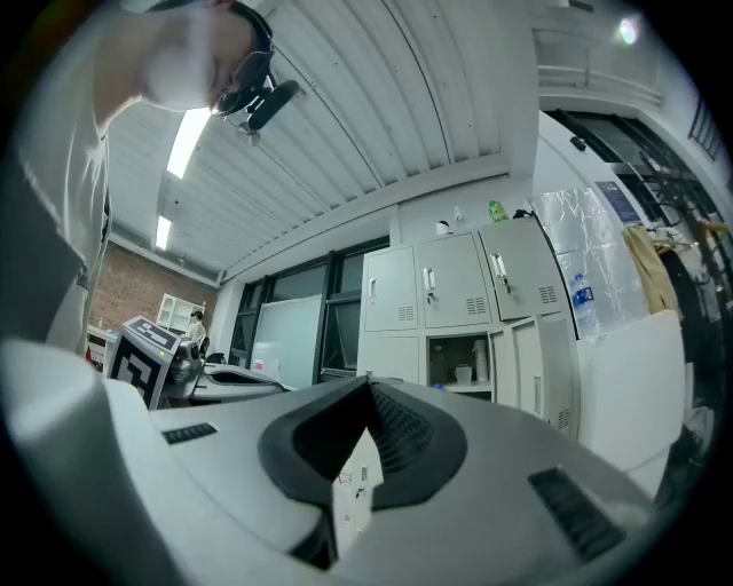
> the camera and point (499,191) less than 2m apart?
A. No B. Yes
B
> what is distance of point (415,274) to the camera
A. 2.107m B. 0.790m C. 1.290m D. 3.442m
B
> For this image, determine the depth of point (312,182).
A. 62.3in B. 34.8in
A
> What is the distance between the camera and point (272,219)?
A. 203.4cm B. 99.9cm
A
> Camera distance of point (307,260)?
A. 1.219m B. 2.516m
B
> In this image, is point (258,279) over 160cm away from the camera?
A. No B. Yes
B
